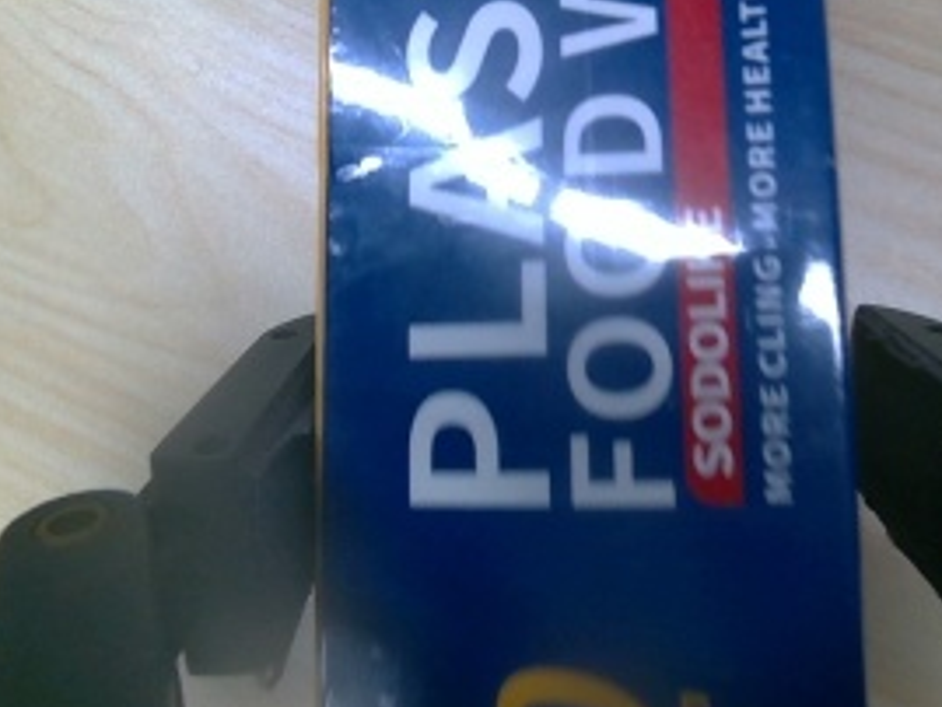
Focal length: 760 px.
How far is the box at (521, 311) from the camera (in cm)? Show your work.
Physical size ≈ 4.9 cm
Opposite edges: (327, 311), (842, 311)
Size in pixels = 842 − 327 = 515 px
Distance = focal length × physical size ÷ size in pixels = 760 × 4.9 ÷ 515 = 7.2 cm
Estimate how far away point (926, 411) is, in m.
0.079
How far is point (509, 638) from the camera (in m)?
0.069
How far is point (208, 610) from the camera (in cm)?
7.0
